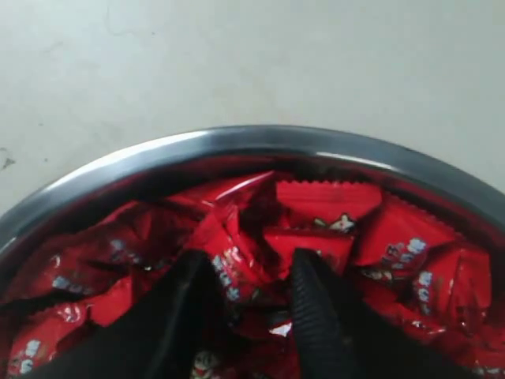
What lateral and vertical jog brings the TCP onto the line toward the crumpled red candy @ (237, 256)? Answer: left: 3 mm and up: 12 mm
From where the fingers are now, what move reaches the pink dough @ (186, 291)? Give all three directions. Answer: not in the image
